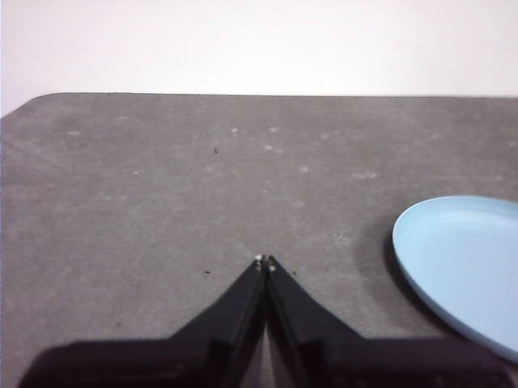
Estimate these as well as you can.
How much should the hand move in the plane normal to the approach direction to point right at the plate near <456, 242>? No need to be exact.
Right: 18 centimetres / down: 9 centimetres.
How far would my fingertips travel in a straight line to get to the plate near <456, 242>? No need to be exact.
About 28 centimetres.
